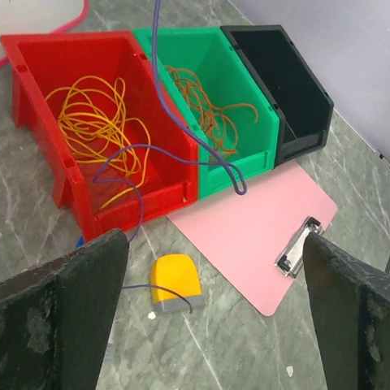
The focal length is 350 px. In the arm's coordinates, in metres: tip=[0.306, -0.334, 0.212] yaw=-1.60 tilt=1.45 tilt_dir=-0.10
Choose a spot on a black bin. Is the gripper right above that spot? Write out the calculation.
Black bin: at (283, 78)
Going straight down, the gripper lands at: (110, 323)
Error right in the picture: about 0.175 m
Error up in the picture: about 0.353 m
Picture right, in the arm's axes = (cos(yaw), sin(yaw)) = (cos(-1.60), sin(-1.60)) = (-0.029, -1.000)
Picture up, in the arm's axes = (-sin(yaw), cos(yaw)) = (1.000, -0.029)
Move = error right * picture right + error up * picture up = 0.175 * (-0.029, -1.000) + 0.353 * (1.000, -0.029) = (0.348, -0.185) m
New position = tip + move = (0.306, -0.334) + (0.348, -0.185) = (0.654, -0.519) m
Distance to move = sqrt(0.348^2 + (-0.185)^2) = 0.394 m
Lined up (within 0.02 m)? 0.394 >= 0.02, so no
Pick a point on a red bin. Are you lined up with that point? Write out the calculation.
Red bin: at (39, 98)
Going straight down, the gripper lands at: (110, 323)
Error right in the picture: about -0.099 m
Error up in the picture: about 0.143 m
Picture right, in the arm's axes = (cos(yaw), sin(yaw)) = (cos(-1.60), sin(-1.60)) = (-0.029, -1.000)
Picture up, in the arm's axes = (-sin(yaw), cos(yaw)) = (1.000, -0.029)
Move = error right * picture right + error up * picture up = -0.099 * (-0.029, -1.000) + 0.143 * (1.000, -0.029) = (0.146, 0.095) m
New position = tip + move = (0.306, -0.334) + (0.146, 0.095) = (0.452, -0.239) m
Distance to move = sqrt(0.146^2 + 0.095^2) = 0.174 m
Lined up (within 0.02 m)? 0.174 >= 0.02, so no
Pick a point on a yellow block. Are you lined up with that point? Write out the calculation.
Yellow block: at (175, 279)
Going straight down, the gripper lands at: (110, 323)
Error right in the picture: about 0.047 m
Error up in the picture: about 0.040 m
Picture right, in the arm's axes = (cos(yaw), sin(yaw)) = (cos(-1.60), sin(-1.60)) = (-0.029, -1.000)
Picture up, in the arm's axes = (-sin(yaw), cos(yaw)) = (1.000, -0.029)
Move = error right * picture right + error up * picture up = 0.047 * (-0.029, -1.000) + 0.040 * (1.000, -0.029) = (0.039, -0.048) m
New position = tip + move = (0.306, -0.334) + (0.039, -0.048) = (0.345, -0.382) m
Distance to move = sqrt(0.039^2 + (-0.048)^2) = 0.062 m
Lined up (within 0.02 m)? 0.062 >= 0.02, so no
